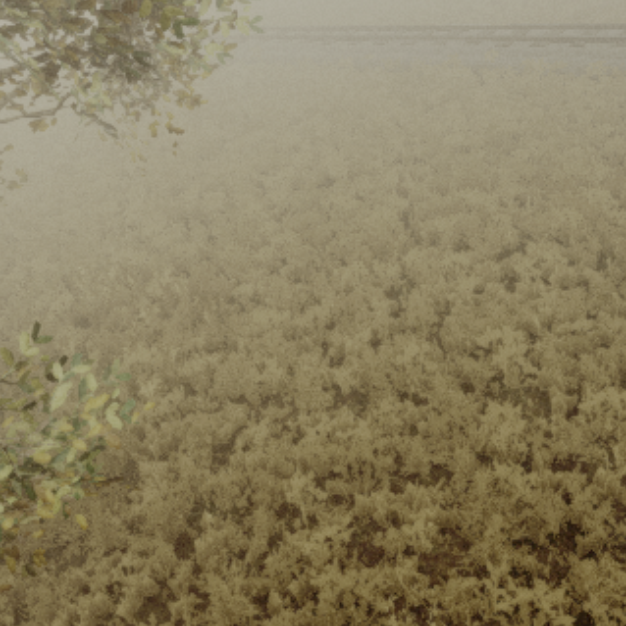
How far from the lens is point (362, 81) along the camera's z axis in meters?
20.9

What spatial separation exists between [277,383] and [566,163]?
8232mm

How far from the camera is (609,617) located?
667cm

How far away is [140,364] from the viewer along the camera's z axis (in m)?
10.2

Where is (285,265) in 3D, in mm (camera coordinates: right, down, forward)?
(-527, -985, 12042)

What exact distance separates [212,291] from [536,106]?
10.9 metres

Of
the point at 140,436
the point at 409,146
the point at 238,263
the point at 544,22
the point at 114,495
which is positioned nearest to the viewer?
the point at 114,495

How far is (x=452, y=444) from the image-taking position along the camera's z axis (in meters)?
8.30

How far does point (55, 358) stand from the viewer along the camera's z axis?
445 inches

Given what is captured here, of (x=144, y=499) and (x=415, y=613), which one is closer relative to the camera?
(x=415, y=613)

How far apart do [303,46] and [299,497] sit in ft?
70.5

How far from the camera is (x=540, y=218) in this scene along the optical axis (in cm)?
1157

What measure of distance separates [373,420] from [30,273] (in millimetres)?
8736

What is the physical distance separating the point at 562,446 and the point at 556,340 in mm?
1932

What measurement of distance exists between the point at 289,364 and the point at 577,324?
436 cm

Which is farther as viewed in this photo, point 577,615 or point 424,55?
point 424,55

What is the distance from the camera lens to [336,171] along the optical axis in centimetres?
1467

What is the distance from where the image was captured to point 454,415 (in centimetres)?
815

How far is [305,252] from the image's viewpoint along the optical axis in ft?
40.2

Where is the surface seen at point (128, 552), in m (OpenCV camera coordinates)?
(-2.10, 2.62, 7.80)

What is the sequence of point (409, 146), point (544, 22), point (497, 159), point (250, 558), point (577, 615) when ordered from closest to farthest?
point (577, 615)
point (250, 558)
point (497, 159)
point (409, 146)
point (544, 22)

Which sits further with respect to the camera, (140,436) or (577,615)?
(140,436)

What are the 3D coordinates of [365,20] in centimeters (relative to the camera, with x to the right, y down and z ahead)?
(256, -1421, 2833)
